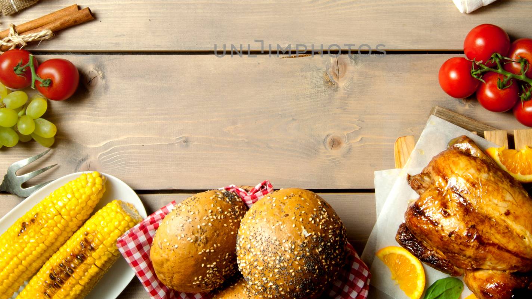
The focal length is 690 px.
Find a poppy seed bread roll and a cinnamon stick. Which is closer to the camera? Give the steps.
Poppy seed bread roll: at (290, 246), depth ≈ 60.4 cm
Cinnamon stick: at (64, 21), depth ≈ 74.9 cm
Compare the depths: 60.4 < 74.9
Closer: poppy seed bread roll
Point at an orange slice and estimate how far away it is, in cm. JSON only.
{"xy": [523, 162], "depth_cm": 69.9}
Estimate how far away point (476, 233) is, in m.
0.63
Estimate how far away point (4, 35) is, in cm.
74.5
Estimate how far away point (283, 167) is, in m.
0.74
